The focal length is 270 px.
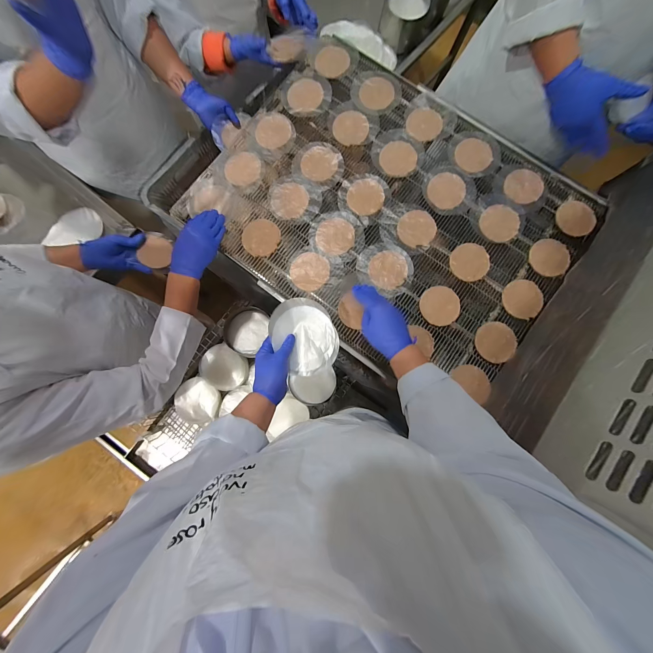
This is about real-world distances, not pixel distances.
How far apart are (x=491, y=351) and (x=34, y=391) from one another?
79.0 cm

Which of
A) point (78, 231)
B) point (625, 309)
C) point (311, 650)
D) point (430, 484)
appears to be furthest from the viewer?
point (78, 231)

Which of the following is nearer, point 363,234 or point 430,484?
point 430,484

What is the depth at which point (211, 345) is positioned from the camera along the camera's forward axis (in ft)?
2.817

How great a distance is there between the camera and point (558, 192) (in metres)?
0.642

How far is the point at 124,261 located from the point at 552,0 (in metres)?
1.006

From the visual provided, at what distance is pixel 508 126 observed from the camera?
695 mm

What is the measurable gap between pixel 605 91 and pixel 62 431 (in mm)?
1095

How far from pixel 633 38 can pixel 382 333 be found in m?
0.673

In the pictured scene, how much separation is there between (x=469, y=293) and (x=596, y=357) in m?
0.260

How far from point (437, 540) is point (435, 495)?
0.036 m

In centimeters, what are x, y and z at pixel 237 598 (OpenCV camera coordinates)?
(-3.9, 11.9, 12.0)

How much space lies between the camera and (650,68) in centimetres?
51.4

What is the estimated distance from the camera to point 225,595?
0.398ft

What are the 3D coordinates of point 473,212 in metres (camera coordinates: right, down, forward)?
(0.336, -0.260, 0.626)

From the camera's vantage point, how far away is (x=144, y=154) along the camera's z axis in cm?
82.3

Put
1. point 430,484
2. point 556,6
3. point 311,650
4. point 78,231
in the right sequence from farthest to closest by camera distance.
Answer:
1. point 78,231
2. point 556,6
3. point 430,484
4. point 311,650

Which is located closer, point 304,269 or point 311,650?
point 311,650

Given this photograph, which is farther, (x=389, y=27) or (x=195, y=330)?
(x=389, y=27)

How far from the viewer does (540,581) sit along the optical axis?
151mm

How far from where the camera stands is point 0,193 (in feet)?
2.702

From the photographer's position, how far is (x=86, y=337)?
482mm

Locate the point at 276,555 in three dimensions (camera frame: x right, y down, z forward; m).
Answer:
(-0.026, 0.120, 0.144)
